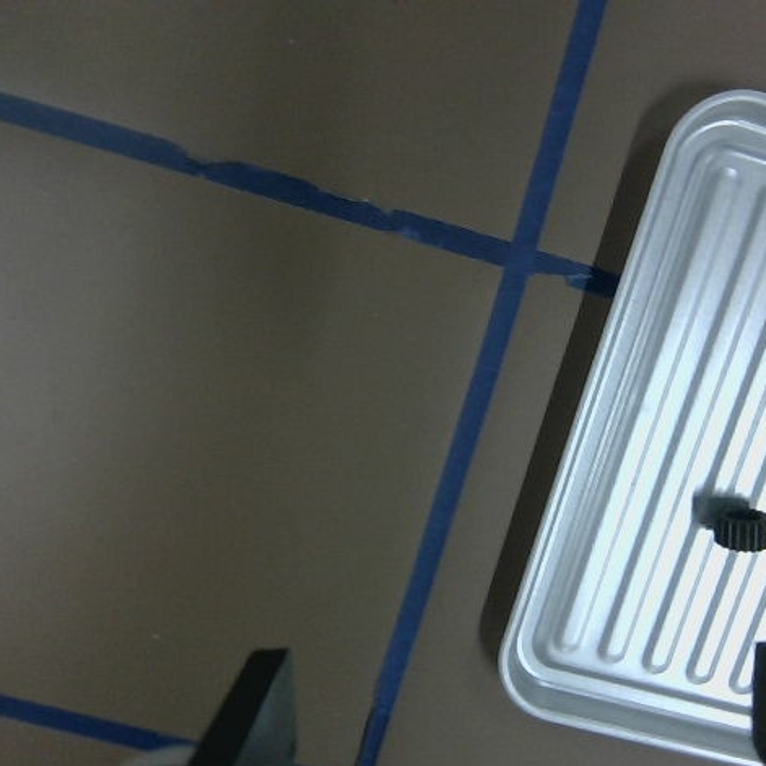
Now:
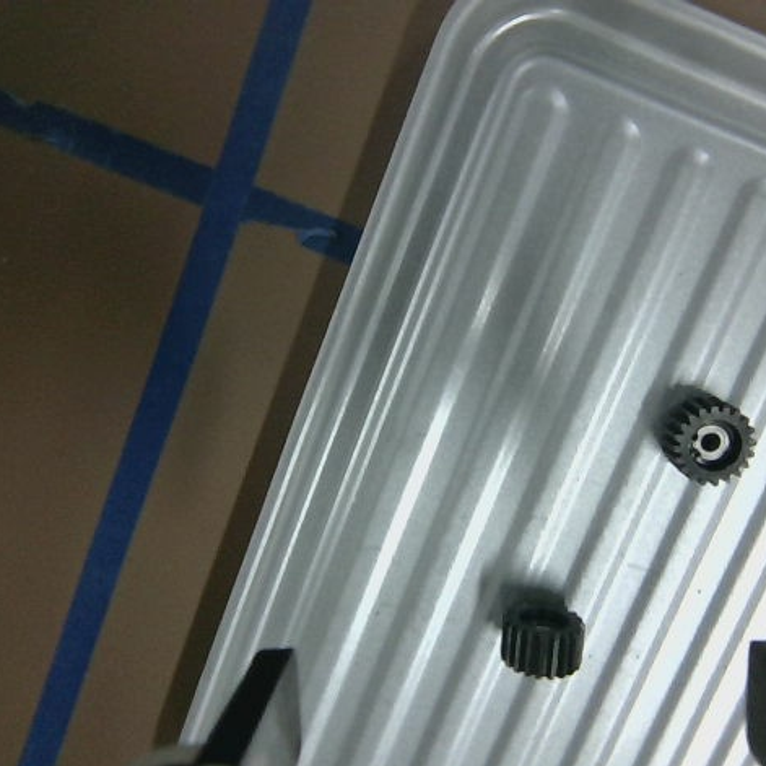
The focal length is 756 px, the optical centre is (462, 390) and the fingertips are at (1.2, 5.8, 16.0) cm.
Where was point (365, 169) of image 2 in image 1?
[610, 232]
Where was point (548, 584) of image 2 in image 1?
[741, 494]
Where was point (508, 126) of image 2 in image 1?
[701, 195]
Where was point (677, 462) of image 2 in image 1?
out of view
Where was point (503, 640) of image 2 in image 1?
[717, 531]
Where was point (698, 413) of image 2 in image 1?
out of view
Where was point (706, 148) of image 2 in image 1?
out of view
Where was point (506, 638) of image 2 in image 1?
[720, 529]
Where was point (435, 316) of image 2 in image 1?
[658, 323]
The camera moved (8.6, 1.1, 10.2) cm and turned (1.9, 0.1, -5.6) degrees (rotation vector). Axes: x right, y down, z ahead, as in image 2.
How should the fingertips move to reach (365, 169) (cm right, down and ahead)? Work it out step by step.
In image 1: (610, 232)
Lens distortion: small
Without the rotation = (610, 232) rotated by (-1.9, -0.1, 5.6) degrees = (621, 273)
Disparity in x = 621 − 365 = 256 px
Pixels from centre = 621 − 462 = 159 px
Depth = (focal length × move right − pixels from centre × move ahead) ÷ disparity = (756 × 8.6 − 159 × 10.2) ÷ 256 = (6501.6 − 1621.8) ÷ 256 = 4879.8 ÷ 256 = 19.1 cm
Right of the camera = (x − centre x) × depth ÷ focal length = (365 − 462) × 19.1 ÷ 756 = -2.5 cm
Down from the camera = (y − centre y) × depth ÷ focal length = (169 − 390) × 19.1 ÷ 756 = -5.6 cm
Offset = (right, down, depth) − fingertips = (-2.5, -5.6, 19.1) − (1.2, 5.8, 16.0) = (-3.7, -11.4, 3.1) cm
Between the fingers? no
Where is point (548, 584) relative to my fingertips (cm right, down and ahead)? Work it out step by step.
In image 1: (741, 494)
Lens distortion: small
Without the rotation = (741, 494) rotated by (-1.9, -0.1, 5.6) degrees = (728, 546)
Disparity in x = 728 − 548 = 180 px
Pixels from centre = 728 − 462 = 266 px
Depth = (focal length × move right − pixels from centre × move ahead) ÷ disparity = (756 × 8.6 − 266 × 10.2) ÷ 180 = (6501.6 − 2713.2) ÷ 180 = 3788.4 ÷ 180 = 21.0 cm
Right of the camera = (x − centre x) × depth ÷ focal length = (548 − 462) × 21.0 ÷ 756 = 2.4 cm
Down from the camera = (y − centre y) × depth ÷ focal length = (584 − 390) × 21.0 ÷ 756 = 5.4 cm
Offset = (right, down, depth) − fingertips = (2.4, 5.4, 21.0) − (1.2, 5.8, 16.0) = (1.2, -0.4, 5.0) cm
Between the fingers? no
